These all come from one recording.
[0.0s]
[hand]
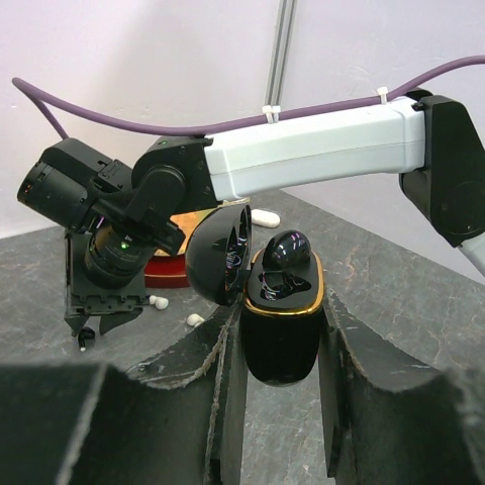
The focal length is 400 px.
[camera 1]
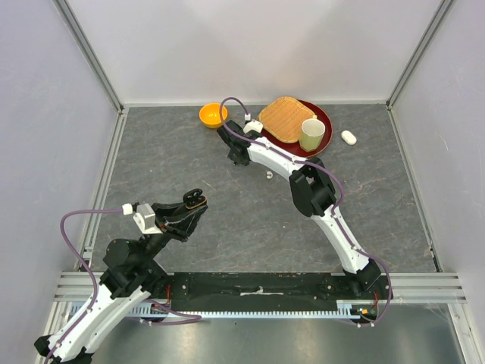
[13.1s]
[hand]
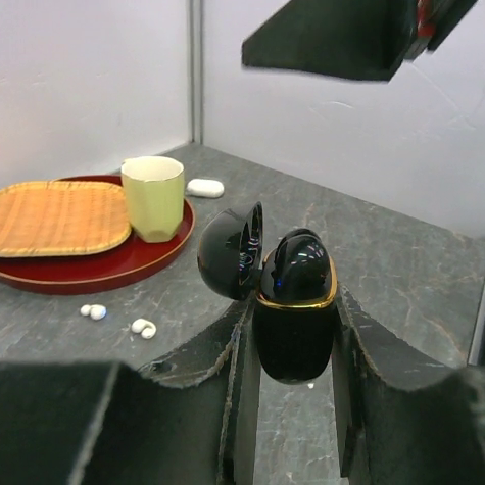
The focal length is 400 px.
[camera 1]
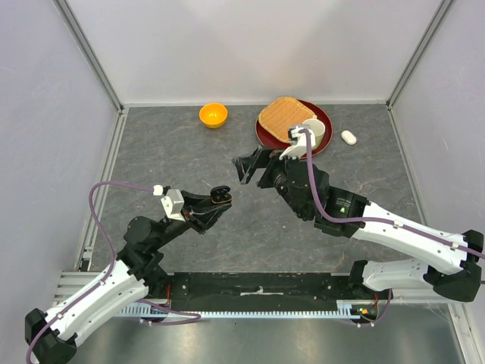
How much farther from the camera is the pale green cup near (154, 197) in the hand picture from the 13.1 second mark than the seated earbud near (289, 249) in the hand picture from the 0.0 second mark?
42 cm

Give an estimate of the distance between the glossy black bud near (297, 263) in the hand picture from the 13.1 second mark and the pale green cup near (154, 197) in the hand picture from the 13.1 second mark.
Approx. 48 cm

